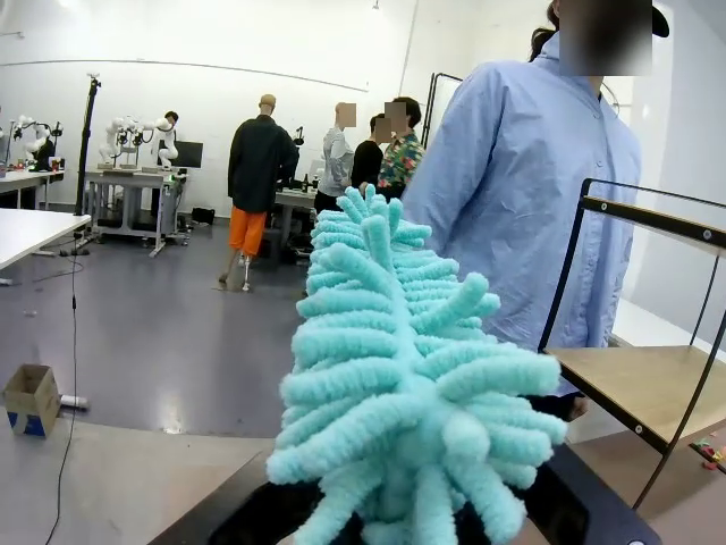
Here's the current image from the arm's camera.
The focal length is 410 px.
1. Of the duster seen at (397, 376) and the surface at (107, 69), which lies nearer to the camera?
duster seen at (397, 376)
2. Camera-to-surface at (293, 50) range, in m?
5.37
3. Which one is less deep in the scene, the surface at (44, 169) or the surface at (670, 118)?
surface at (670, 118)
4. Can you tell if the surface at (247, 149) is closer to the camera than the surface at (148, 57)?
Yes
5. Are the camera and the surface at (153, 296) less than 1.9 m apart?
No
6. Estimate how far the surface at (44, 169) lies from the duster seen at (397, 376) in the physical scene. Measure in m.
5.66
